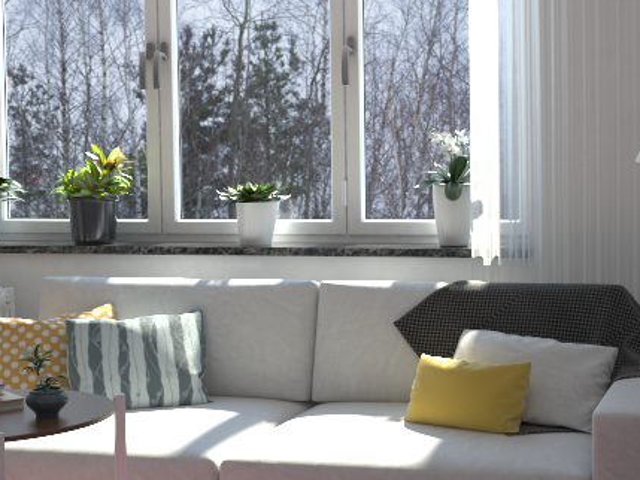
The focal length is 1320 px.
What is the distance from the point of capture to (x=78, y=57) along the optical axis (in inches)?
213

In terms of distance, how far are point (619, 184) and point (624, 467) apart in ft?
4.27

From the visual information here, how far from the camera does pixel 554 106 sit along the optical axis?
444 centimetres

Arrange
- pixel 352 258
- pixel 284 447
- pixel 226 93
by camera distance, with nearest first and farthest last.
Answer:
pixel 284 447 → pixel 352 258 → pixel 226 93

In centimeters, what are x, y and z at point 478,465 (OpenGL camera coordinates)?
(43, -61, -355)

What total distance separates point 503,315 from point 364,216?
0.95 m

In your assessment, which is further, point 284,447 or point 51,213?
point 51,213

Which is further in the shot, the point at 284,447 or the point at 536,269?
the point at 536,269

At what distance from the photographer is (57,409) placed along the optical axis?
3169 mm

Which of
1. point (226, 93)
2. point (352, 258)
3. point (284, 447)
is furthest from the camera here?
point (226, 93)

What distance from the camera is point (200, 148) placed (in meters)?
5.25

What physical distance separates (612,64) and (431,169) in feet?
2.86

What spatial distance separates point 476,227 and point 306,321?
67 centimetres

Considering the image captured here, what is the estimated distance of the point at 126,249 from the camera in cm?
506

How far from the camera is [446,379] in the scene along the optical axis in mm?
3909

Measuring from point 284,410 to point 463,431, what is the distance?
75cm

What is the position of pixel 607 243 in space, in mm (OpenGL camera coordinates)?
(971, -14, -4398)

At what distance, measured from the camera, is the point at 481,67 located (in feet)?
14.8

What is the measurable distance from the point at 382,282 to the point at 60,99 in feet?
5.69

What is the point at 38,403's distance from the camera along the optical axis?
10.3ft

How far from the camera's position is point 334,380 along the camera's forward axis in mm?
4413

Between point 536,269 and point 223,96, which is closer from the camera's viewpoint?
point 536,269

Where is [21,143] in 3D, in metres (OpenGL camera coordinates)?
(-1.20, 0.39, -5.51)
